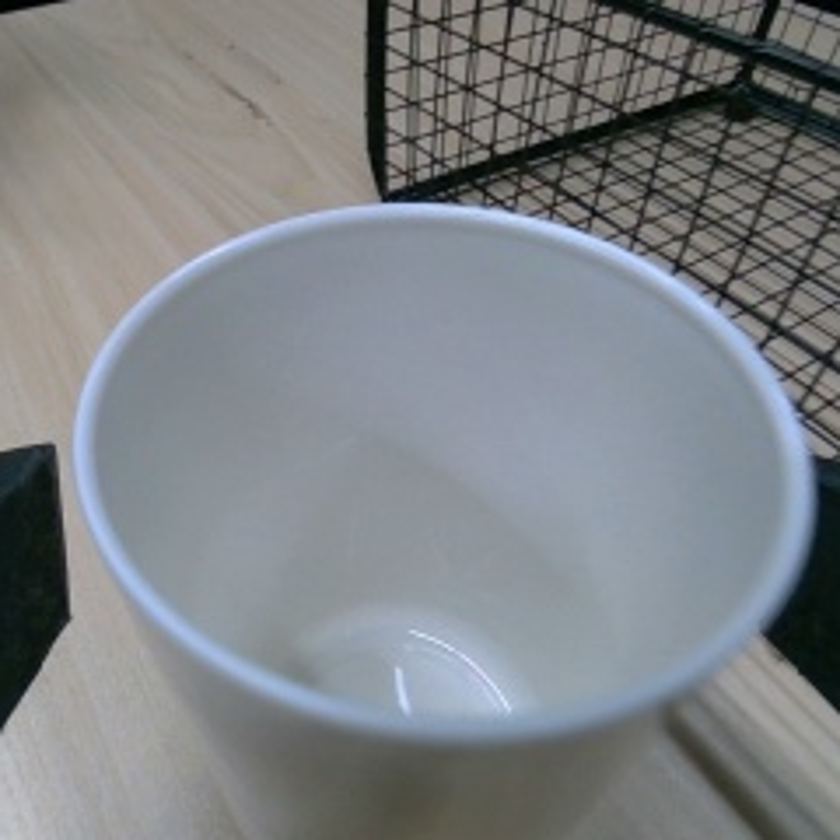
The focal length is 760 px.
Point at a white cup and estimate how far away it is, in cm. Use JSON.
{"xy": [442, 526], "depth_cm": 14.2}
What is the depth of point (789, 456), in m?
0.070
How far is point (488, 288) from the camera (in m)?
0.107
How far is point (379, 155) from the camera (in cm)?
27.0
